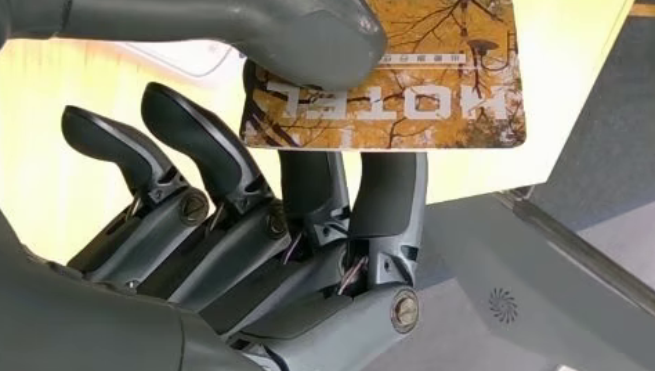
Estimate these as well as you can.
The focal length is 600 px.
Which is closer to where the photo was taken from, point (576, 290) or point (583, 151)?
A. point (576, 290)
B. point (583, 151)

A

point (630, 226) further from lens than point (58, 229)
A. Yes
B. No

A

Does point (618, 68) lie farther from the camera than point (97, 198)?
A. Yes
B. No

A

